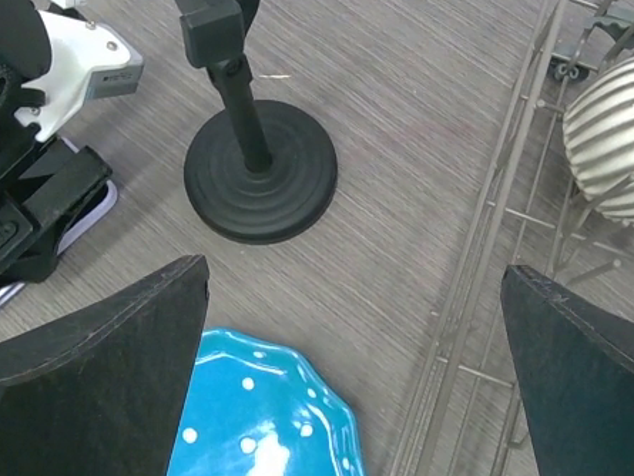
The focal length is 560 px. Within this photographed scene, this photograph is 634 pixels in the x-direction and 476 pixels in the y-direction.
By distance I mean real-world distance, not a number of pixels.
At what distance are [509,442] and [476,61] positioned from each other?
0.947 feet

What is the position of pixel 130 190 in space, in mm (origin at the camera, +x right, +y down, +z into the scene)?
(-137, -36, 422)

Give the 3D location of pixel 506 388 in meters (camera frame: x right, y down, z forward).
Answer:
(0.128, 0.101, 0.370)

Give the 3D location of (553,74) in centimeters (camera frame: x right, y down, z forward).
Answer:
(19.3, -13.3, 43.3)

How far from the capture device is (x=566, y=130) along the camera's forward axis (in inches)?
12.79

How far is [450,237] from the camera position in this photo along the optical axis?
0.401m

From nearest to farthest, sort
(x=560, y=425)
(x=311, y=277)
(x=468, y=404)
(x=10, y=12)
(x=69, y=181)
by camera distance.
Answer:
(x=560, y=425), (x=10, y=12), (x=69, y=181), (x=468, y=404), (x=311, y=277)

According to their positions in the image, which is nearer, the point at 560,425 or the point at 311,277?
the point at 560,425

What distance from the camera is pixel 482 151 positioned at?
419 millimetres

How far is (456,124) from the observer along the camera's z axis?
426 mm

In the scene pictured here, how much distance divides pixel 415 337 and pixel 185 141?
0.224m

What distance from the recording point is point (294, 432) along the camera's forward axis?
35.9 centimetres

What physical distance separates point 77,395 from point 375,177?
1.133 ft

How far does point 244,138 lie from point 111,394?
0.886 ft

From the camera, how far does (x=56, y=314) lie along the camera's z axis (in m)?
0.398

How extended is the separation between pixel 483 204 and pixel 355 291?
0.114m

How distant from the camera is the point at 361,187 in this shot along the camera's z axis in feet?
1.360

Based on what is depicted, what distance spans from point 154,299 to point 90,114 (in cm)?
37.0

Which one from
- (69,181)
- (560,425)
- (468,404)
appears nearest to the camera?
(560,425)

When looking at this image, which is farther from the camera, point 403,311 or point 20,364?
point 403,311

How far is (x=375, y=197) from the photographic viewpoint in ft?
1.351

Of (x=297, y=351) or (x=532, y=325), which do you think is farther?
(x=297, y=351)

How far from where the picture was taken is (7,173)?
0.310 m
